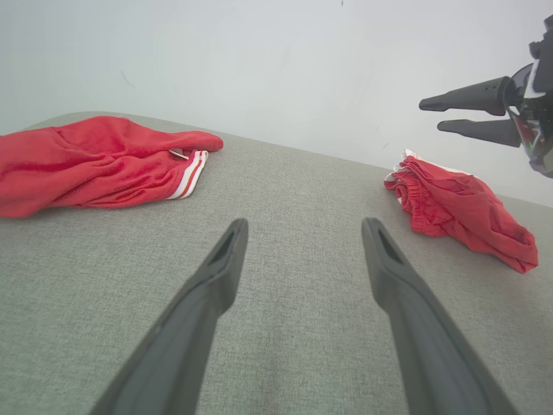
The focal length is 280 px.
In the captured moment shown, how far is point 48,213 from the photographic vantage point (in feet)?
0.831

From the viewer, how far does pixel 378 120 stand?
2.089 feet

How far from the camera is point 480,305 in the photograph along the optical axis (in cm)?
24.7

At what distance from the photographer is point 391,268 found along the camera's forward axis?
7.8cm

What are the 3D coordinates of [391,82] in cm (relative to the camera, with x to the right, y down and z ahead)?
(25.3, -27.4, 59.3)

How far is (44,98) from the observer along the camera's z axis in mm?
654

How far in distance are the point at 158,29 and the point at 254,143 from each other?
325mm

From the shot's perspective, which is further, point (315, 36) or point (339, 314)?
point (315, 36)

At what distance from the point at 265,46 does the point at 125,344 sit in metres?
0.578

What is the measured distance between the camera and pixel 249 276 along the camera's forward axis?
23.3 cm

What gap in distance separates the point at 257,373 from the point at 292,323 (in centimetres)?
4.4

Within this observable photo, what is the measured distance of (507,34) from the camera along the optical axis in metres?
0.527

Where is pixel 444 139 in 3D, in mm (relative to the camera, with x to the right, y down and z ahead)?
(409, -168, 644)

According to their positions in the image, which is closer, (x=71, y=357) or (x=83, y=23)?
(x=71, y=357)

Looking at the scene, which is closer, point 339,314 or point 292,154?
point 339,314

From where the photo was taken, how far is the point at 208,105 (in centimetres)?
64.3

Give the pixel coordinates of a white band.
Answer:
(189, 174)

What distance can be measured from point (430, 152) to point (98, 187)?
0.692 meters
